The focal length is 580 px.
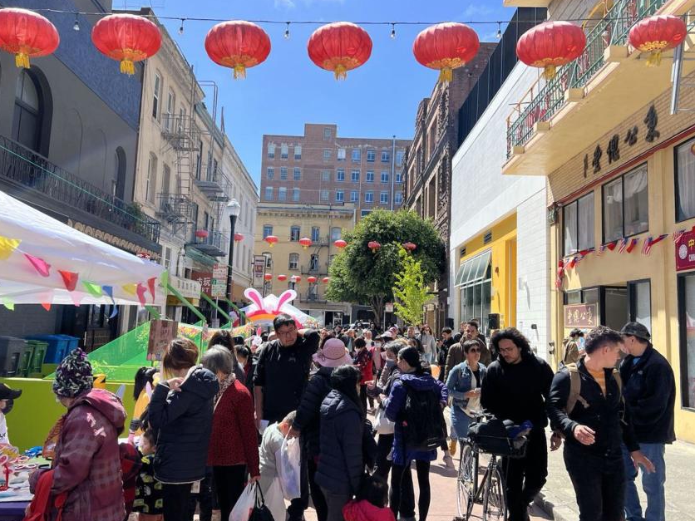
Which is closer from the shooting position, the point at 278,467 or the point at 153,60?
the point at 278,467

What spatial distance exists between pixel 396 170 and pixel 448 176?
45.1 metres

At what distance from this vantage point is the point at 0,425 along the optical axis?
5.04m

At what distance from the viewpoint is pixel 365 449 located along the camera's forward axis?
4.36 m

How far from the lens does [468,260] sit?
91.3 ft

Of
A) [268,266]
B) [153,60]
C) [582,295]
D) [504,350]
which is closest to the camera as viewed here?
[504,350]

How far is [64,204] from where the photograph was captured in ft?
49.0

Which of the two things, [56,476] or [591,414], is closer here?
[56,476]

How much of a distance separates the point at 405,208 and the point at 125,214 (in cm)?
3221

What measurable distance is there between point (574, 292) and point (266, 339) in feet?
25.4

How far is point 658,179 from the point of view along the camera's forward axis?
423 inches

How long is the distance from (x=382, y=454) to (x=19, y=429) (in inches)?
189

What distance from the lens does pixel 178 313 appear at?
2815 cm

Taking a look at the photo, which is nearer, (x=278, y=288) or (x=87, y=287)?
(x=87, y=287)

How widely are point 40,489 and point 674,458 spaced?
8.65 m

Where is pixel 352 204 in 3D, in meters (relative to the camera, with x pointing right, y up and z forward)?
(0.53, 6.51, 67.74)

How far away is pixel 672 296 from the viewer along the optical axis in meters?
10.3

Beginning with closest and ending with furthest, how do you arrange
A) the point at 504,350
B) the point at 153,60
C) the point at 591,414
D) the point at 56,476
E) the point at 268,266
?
1. the point at 56,476
2. the point at 591,414
3. the point at 504,350
4. the point at 153,60
5. the point at 268,266

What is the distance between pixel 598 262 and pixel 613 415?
9.48m

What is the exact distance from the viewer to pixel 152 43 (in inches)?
271

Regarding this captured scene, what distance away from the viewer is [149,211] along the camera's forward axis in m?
23.3

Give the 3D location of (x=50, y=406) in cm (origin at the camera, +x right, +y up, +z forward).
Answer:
(-380, -187, 742)

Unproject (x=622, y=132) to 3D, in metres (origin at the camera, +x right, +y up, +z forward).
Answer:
(5.73, 2.67, 12.16)
